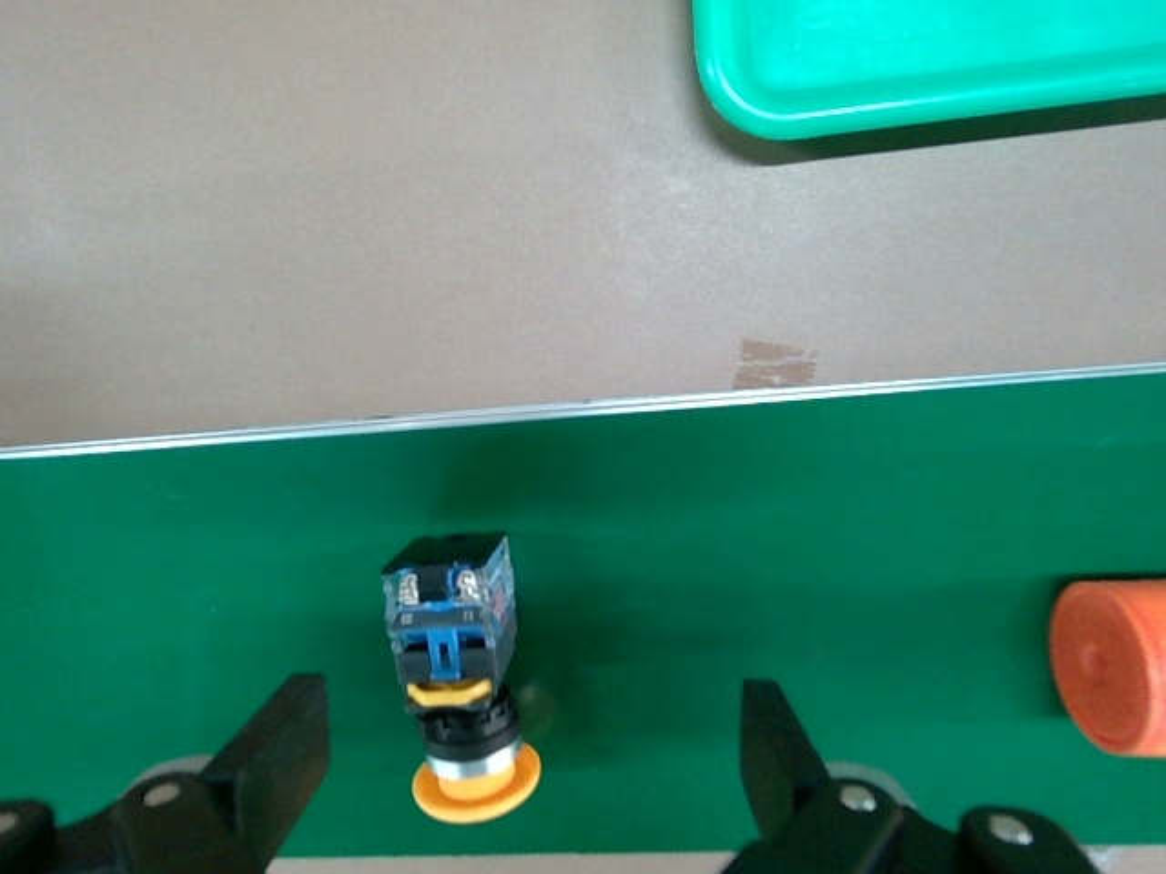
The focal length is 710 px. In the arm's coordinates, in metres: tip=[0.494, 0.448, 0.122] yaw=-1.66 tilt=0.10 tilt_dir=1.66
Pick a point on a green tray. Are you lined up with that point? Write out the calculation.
Green tray: at (791, 68)
Where the gripper would land: (568, 606)
Gap right in the picture ~ 0.078 m
Gap up in the picture ~ 0.179 m
Picture right, in the arm's axes = (cos(yaw), sin(yaw)) = (cos(-1.66), sin(-1.66)) = (-0.089, -0.996)
Picture up, in the arm's axes = (-sin(yaw), cos(yaw)) = (0.996, -0.089)
Move = gap right * picture right + gap up * picture up = 0.078 * (-0.089, -0.996) + 0.179 * (0.996, -0.089) = (0.171, -0.094) m
Goal = tip + move = (0.494, 0.448) + (0.171, -0.094) = (0.665, 0.354) m
Distance to move = sqrt(0.171**2 + (-0.094)**2) = 0.195 m
Lined up (within 0.02 m)? 0.195 >= 0.02, so no
